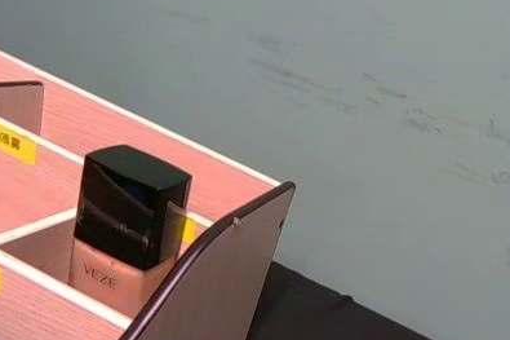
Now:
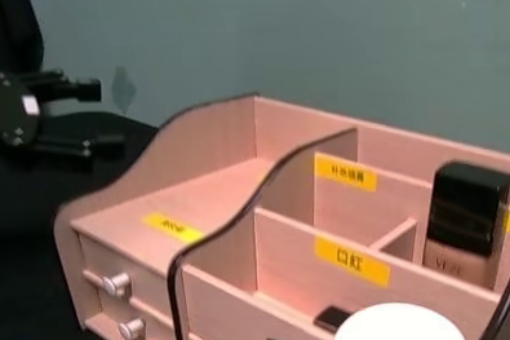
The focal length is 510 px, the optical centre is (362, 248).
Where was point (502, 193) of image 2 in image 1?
[173, 194]
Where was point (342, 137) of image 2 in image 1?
[17, 90]
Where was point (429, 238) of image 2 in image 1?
[76, 237]
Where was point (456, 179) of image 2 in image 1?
[108, 167]
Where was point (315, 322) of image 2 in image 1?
out of view
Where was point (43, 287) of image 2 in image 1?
out of view
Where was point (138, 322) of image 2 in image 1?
out of view
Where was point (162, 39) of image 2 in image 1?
out of view
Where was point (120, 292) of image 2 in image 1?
out of view
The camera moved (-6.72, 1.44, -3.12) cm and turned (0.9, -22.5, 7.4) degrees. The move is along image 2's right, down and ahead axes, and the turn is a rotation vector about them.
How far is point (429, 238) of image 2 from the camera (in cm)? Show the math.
In image 1: (76, 237)
Lens distortion: small
Corrected for the turn = (76, 237) rotated by (-0.9, 22.5, -7.4) degrees = (302, 266)
Shift in x = 302 - 429 = -127 px
Pixels from centre = 302 - 362 = -60 px
Depth = (focal length * move right - pixels from centre * move ahead) / shift = (510 * (-6.72) - (-60) * (-3.12)) / (-127) = (-3427.2 - 187.2) / (-127) = -3614.4 / (-127) = 28.5 cm
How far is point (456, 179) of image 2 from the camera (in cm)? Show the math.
In image 1: (108, 167)
Lens distortion: small
Corrected for the turn = (108, 167) rotated by (-0.9, 22.5, -7.4) degrees = (320, 201)
Shift in x = 320 - 456 = -136 px
Pixels from centre = 320 - 362 = -42 px
Depth = (focal length * move right - pixels from centre * move ahead) / shift = (510 * (-6.72) - (-42) * (-3.12)) / (-136) = (-3427.2 - 131.04) / (-136) = -3558.24 / (-136) = 26.2 cm
